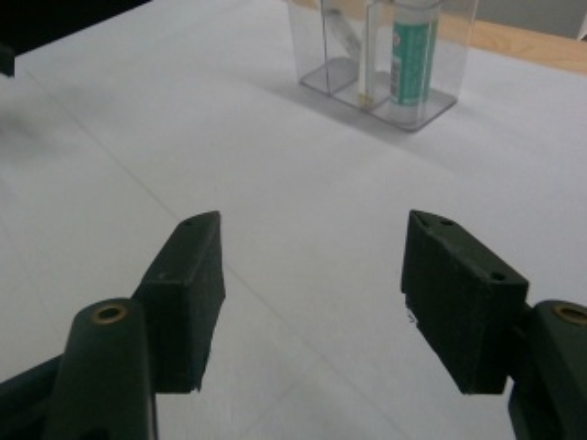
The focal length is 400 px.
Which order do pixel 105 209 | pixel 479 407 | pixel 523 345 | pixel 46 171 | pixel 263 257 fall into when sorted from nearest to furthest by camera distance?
pixel 523 345 < pixel 479 407 < pixel 263 257 < pixel 105 209 < pixel 46 171

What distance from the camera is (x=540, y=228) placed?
0.220 m

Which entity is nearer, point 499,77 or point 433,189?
point 433,189

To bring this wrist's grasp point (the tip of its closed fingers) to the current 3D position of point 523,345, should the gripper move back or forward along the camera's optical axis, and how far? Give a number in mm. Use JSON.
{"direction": "back", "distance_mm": 42}

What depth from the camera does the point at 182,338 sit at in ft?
0.241

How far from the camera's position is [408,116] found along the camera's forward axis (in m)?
0.287

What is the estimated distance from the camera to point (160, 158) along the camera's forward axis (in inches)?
12.07

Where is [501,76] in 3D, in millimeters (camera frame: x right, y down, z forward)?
(167, -116, 325)

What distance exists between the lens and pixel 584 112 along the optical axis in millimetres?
282

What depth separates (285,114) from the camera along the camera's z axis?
0.326m

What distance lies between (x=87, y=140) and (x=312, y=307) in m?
0.258

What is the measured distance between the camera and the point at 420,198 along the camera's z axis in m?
0.245

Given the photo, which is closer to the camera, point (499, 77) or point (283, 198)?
point (283, 198)

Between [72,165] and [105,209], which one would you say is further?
[72,165]

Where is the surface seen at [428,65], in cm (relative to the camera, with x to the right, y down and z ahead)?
(8.5, -9.8, 25.5)

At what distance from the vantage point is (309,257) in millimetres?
224

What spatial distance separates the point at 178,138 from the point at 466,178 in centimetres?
21.8

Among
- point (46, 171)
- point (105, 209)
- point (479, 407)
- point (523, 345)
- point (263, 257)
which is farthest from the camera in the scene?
point (46, 171)

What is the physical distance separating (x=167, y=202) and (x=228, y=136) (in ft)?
0.257

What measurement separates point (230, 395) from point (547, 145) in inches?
9.72

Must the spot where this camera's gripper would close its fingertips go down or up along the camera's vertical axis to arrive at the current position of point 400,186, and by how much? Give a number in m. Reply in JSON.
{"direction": "up", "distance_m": 0.028}

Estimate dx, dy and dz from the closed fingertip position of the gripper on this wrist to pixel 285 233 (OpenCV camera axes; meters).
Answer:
(-0.010, 0.002, 0.126)

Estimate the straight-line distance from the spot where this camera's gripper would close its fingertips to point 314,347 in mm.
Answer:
93

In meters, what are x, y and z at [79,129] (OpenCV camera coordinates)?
(-0.194, -0.082, 0.352)

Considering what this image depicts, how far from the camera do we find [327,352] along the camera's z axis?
0.186m

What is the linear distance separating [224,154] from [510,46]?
12.00 inches
